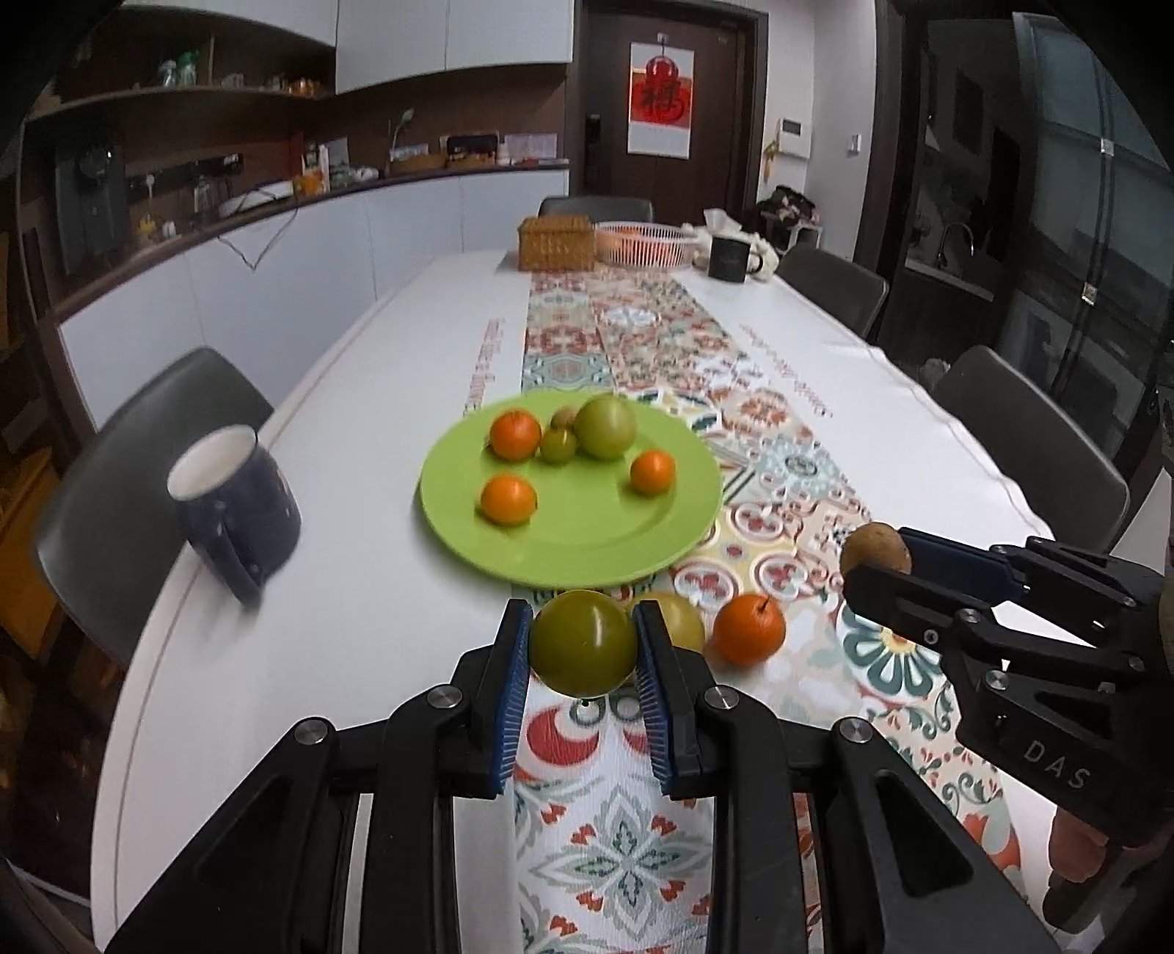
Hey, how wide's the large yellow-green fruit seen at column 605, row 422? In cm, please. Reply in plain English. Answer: The large yellow-green fruit seen at column 605, row 422 is roughly 4.7 cm across.
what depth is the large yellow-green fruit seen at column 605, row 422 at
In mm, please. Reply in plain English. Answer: The camera is separated from the large yellow-green fruit seen at column 605, row 422 by 335 mm.
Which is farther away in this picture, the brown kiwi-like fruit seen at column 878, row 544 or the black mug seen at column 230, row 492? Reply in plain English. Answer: Of the brown kiwi-like fruit seen at column 878, row 544 and the black mug seen at column 230, row 492, the one with the larger depth is the black mug.
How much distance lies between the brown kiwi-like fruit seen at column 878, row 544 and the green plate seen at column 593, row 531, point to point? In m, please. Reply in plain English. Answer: Going straight from the brown kiwi-like fruit seen at column 878, row 544 to the green plate seen at column 593, row 531 covers 0.196 m.
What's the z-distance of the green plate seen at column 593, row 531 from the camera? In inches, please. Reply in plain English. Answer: Seen from the camera, the green plate seen at column 593, row 531 lies at a depth of 11.9 in.
